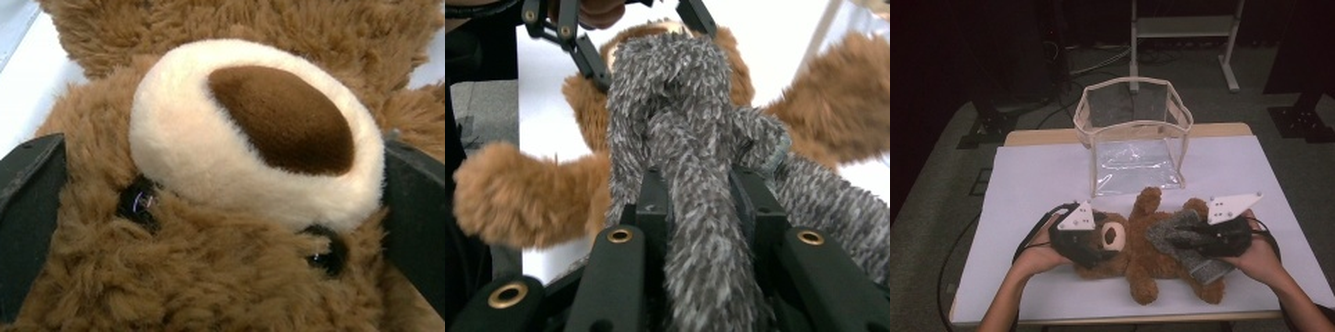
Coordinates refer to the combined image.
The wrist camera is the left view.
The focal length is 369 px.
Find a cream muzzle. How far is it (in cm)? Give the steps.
Position in the image: (183, 134)
Edge pixels: (134, 96), (383, 166)
Size in pixels = √((383 − 134)² + (166 − 96)²) = 259 px
Physical size ≈ 6.2 cm
Distance from the camera = focal length × physical size / size in pixels = 369 × 6.2 / 259 = 8.8 cm
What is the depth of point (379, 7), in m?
0.137
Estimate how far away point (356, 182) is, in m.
0.082
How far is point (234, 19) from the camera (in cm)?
14.2
